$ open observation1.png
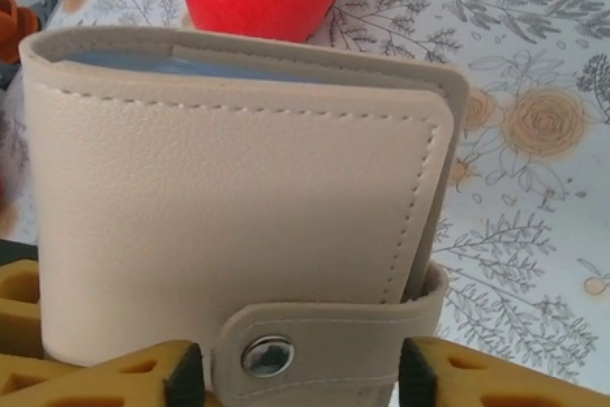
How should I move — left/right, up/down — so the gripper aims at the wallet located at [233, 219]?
Left by 0.4 inches, up by 1.2 inches.
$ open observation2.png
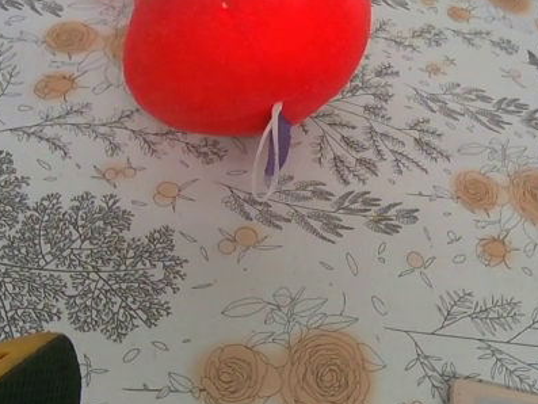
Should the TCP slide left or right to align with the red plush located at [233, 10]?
Left.
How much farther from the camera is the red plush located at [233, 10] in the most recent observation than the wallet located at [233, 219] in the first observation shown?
5.8 inches.
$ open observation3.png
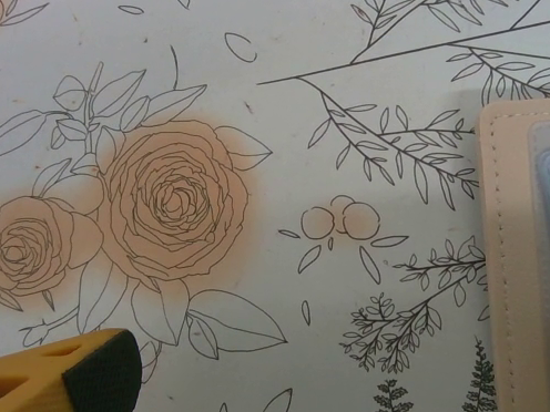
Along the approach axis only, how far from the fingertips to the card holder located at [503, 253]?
Roughly 0.7 inches.
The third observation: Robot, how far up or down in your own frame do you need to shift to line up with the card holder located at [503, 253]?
Up by 0.5 inches.
